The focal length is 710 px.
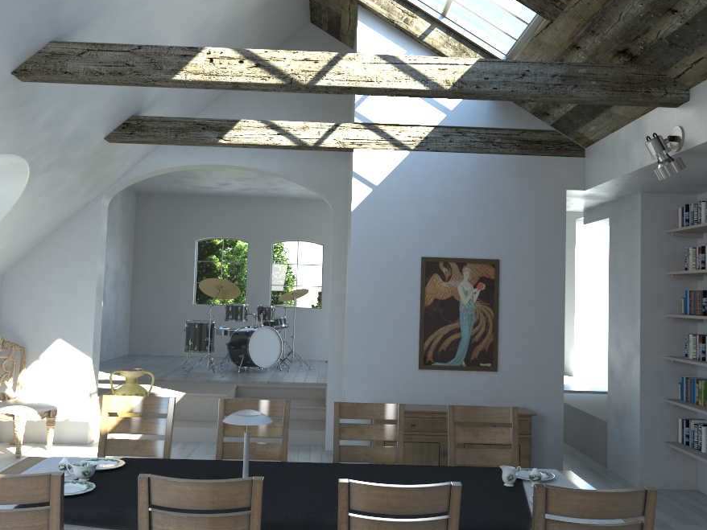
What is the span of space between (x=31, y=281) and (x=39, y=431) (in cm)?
164

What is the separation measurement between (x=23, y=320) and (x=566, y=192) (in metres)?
5.86

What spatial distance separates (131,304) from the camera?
42.5 ft

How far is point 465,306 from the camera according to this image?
6.70 m

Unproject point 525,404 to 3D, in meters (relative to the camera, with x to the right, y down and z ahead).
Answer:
(1.60, 1.30, 6.69)

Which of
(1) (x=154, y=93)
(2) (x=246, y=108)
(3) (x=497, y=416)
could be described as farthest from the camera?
(2) (x=246, y=108)

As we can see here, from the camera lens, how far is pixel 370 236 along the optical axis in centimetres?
670

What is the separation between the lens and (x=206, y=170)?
1029cm

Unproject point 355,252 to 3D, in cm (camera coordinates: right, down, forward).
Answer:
(2, -12, 669)

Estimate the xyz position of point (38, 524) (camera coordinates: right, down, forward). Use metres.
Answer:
(-1.17, 0.97, 2.67)

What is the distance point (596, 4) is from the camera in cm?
457

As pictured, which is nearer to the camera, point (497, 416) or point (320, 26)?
point (497, 416)

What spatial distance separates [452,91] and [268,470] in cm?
271

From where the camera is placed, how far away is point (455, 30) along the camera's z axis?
665 cm

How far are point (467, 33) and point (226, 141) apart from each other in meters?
2.48

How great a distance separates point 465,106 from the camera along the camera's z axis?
6.78 m

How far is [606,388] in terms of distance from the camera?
10.1 meters

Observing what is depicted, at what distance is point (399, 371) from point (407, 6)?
11.3 feet

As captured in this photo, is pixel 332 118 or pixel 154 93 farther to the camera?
pixel 332 118

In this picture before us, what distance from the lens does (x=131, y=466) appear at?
3865mm

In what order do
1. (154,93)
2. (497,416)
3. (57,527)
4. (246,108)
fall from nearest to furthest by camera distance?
(57,527) → (497,416) → (154,93) → (246,108)

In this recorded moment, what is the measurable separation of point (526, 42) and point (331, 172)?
9.13 feet

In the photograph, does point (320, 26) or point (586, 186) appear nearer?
point (586, 186)
